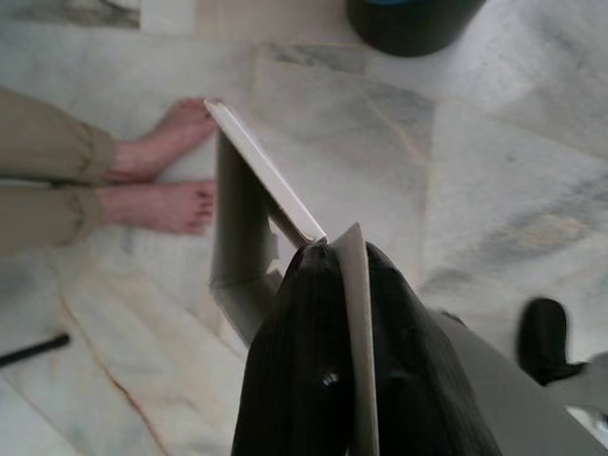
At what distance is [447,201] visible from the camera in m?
0.664

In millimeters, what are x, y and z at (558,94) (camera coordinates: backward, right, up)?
(-665, 438, 231)

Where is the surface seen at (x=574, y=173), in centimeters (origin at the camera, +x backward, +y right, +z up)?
(-65.1, 45.6, 9.1)

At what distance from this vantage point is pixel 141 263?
731 mm

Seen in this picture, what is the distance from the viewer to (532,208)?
0.650 m

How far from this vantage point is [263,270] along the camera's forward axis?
15.8cm

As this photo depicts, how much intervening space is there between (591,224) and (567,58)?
0.962 feet

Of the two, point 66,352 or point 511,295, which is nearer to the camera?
point 511,295

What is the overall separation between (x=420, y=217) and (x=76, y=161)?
55.2 cm

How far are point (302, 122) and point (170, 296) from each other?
406 millimetres

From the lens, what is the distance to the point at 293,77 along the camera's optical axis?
708 mm

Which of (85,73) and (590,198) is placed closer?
(590,198)

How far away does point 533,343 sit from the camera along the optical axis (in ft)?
1.983

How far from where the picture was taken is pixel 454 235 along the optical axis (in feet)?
2.160

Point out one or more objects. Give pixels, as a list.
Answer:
- bin [412,19]

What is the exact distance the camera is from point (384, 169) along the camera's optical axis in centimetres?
67.9

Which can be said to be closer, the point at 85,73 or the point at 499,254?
the point at 499,254

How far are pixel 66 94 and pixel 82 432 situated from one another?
2.243ft
